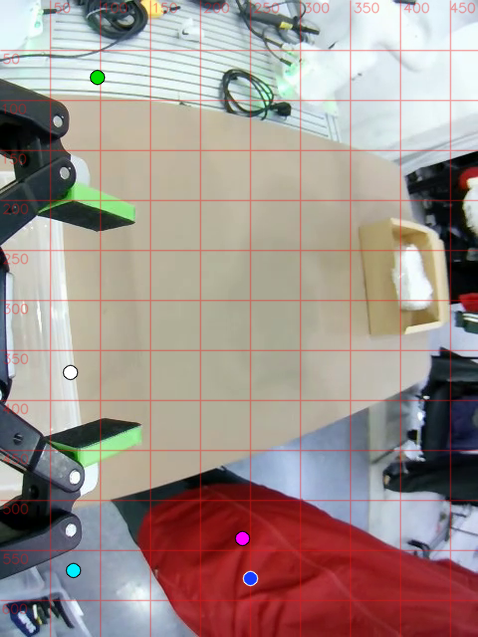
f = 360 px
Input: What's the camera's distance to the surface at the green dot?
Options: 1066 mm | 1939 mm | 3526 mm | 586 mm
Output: 586 mm
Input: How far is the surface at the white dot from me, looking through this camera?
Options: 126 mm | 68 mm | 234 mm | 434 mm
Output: 434 mm
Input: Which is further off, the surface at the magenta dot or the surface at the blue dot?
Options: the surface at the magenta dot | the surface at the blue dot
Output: the surface at the magenta dot
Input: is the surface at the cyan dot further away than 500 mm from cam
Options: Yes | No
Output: Yes
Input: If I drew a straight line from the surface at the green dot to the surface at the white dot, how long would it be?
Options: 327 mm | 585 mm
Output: 585 mm
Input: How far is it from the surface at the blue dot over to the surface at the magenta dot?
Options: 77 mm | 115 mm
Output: 77 mm
